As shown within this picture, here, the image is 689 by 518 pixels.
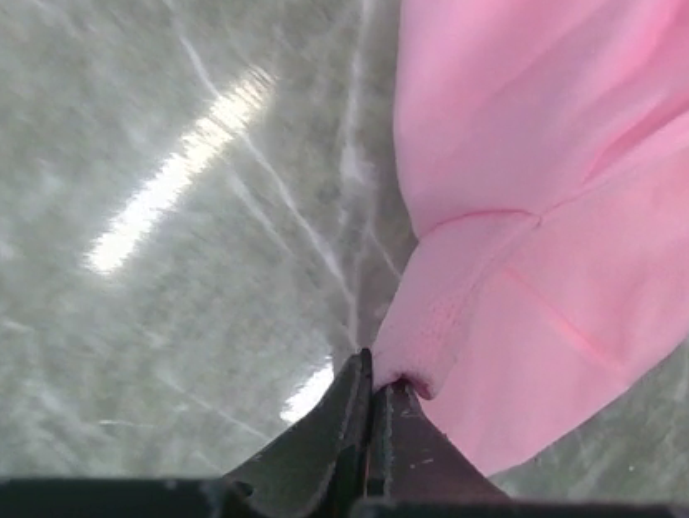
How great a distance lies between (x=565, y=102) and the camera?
20.7 centimetres

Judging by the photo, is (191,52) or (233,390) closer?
(191,52)

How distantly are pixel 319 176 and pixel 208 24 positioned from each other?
0.06 meters

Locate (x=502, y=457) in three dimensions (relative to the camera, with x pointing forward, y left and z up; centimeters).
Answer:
(23.9, -6.0, -7.5)

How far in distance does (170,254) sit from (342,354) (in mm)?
77

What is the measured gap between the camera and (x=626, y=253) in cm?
22.9

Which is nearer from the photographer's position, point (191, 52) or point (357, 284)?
point (191, 52)

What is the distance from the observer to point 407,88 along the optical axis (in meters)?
0.23

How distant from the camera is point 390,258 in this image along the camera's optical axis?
254 mm

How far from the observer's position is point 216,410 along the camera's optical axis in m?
0.27

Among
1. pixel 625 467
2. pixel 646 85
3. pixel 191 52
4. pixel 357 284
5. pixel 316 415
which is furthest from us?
pixel 625 467

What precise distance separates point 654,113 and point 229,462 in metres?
0.21

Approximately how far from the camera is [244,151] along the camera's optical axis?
24.4 cm

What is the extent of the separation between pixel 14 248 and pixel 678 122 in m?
0.24

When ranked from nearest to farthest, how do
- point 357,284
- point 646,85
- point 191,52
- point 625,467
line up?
point 646,85 → point 191,52 → point 357,284 → point 625,467

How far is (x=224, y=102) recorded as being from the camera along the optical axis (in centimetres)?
24.0

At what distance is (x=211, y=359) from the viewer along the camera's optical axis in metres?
0.26

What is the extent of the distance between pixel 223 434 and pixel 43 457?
73 mm

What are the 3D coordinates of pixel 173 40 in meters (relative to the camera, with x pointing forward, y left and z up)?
(0.235, 0.058, 0.075)

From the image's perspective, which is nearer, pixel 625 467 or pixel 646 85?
pixel 646 85

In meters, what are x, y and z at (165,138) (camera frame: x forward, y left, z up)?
(0.242, 0.064, 0.043)

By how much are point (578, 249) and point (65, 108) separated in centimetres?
18.8

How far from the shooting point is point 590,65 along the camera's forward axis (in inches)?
8.10
